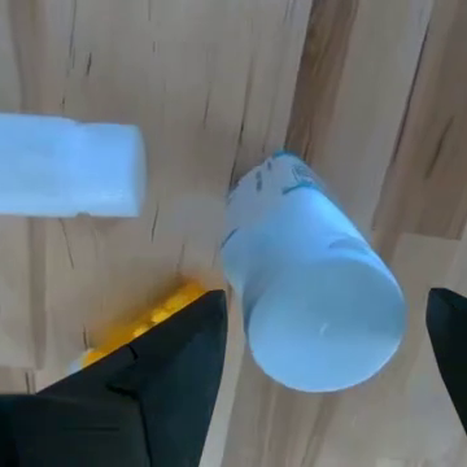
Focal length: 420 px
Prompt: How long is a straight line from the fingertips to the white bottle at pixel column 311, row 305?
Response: 0.017 meters.

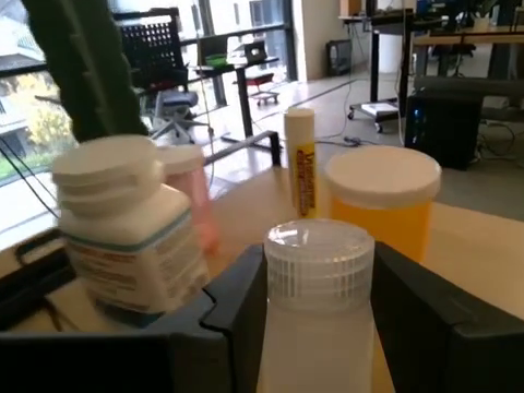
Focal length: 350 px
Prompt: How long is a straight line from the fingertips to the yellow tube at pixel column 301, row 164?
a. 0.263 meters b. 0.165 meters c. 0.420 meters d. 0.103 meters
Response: d. 0.103 meters

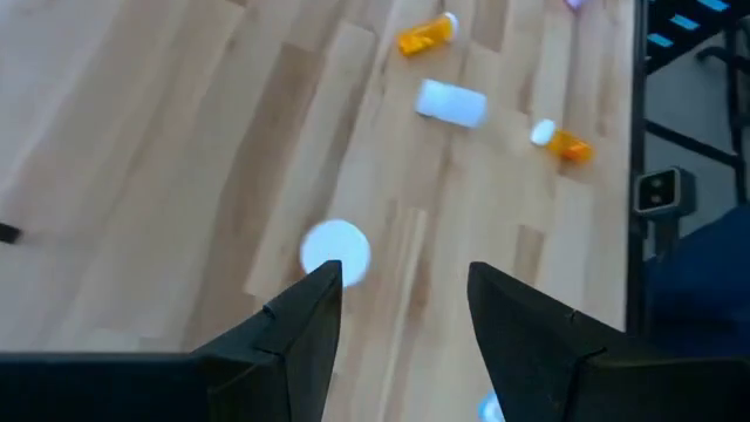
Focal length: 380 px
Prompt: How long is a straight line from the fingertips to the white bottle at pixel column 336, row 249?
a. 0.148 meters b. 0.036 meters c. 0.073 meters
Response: a. 0.148 meters

